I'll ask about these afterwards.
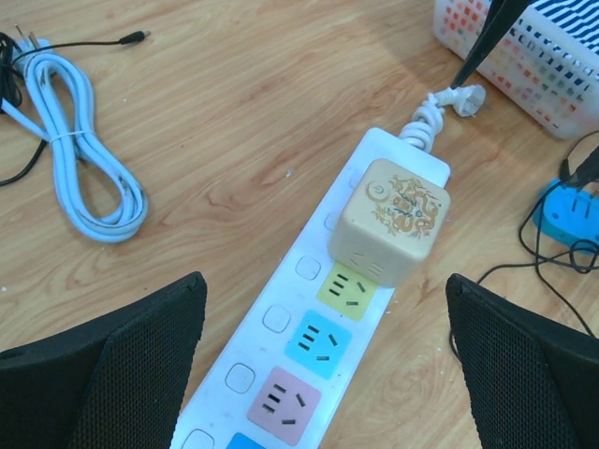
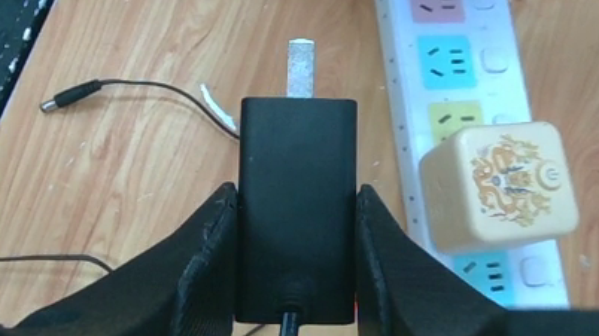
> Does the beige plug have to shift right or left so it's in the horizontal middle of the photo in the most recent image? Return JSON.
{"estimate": "left"}
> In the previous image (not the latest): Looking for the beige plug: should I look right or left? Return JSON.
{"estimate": "right"}
